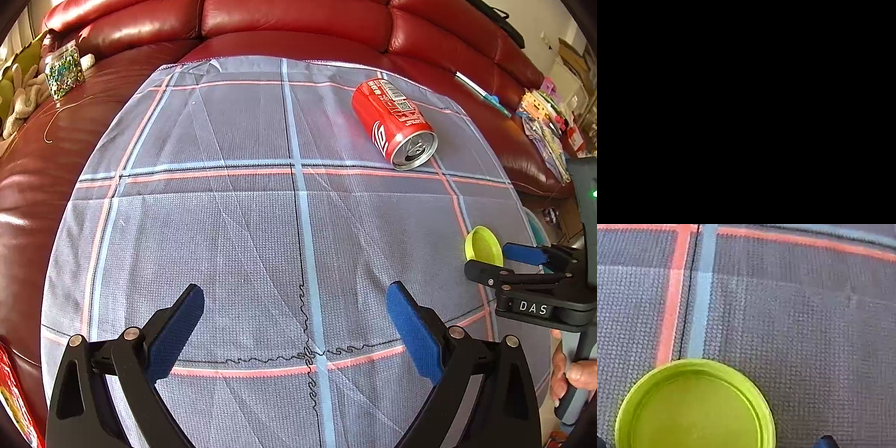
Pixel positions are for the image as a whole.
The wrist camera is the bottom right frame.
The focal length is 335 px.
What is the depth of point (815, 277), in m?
0.143
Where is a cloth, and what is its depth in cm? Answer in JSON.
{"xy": [853, 328], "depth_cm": 13.6}
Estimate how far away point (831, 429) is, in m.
0.123
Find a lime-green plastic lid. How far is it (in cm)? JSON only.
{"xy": [694, 438], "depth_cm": 11.9}
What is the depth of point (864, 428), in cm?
12.3
